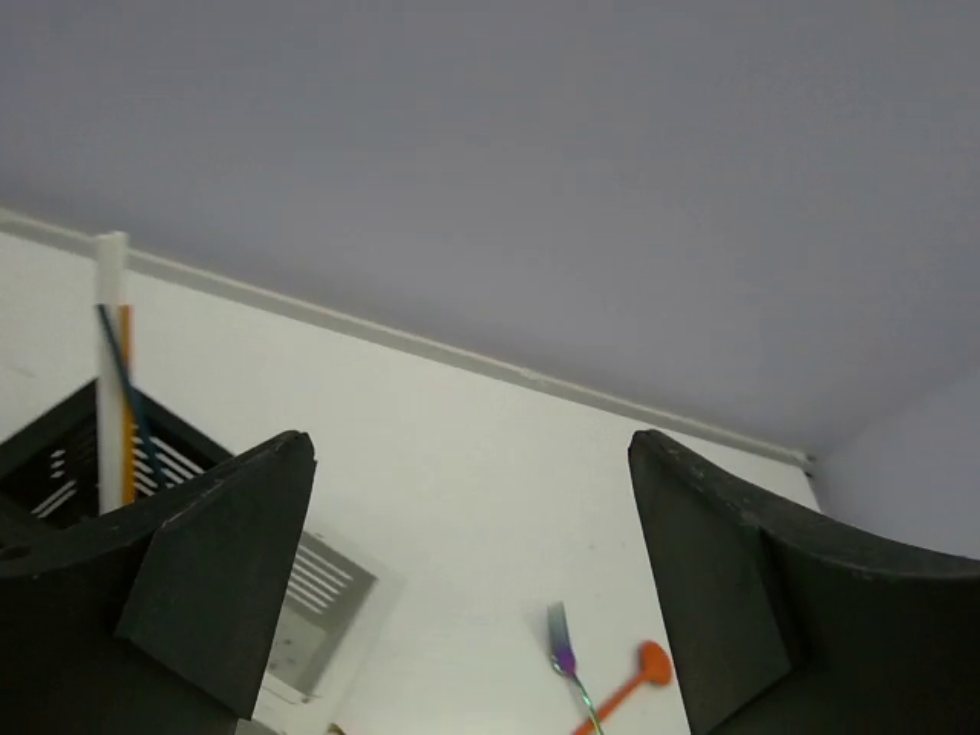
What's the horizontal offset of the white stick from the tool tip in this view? Close to 193 millimeters to the left.
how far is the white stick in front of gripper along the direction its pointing Around 166 millimeters forward.
